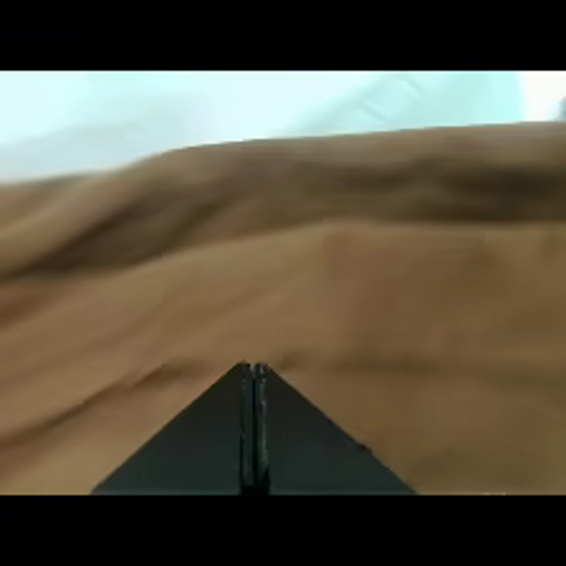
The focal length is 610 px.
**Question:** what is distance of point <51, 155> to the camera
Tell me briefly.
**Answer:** Somewhere near 8.4in.

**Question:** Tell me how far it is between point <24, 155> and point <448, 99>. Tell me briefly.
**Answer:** About 9.6in.

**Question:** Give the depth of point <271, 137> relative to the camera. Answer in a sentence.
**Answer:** That's 10.7in.

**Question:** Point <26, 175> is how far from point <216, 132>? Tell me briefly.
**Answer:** Roughly 3.2in in a straight line.

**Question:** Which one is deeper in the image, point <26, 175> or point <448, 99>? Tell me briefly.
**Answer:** Looks like point <448, 99>.

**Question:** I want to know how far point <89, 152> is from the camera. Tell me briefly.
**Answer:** 8.7in.

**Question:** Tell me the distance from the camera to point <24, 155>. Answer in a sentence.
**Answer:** Point <24, 155> sits about 8.1in away.

